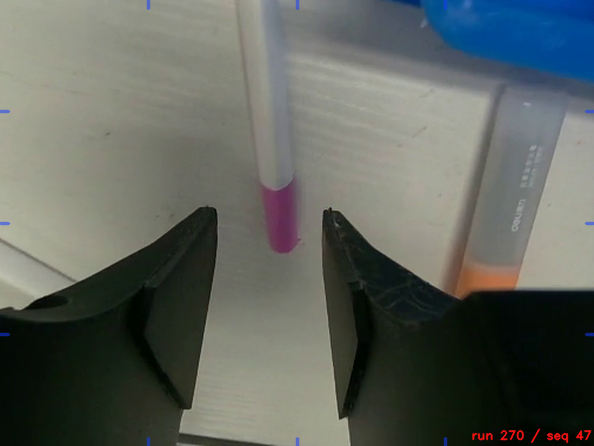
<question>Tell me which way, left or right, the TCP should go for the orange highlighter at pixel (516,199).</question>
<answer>right</answer>
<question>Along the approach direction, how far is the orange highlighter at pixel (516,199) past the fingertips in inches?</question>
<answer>0.8</answer>
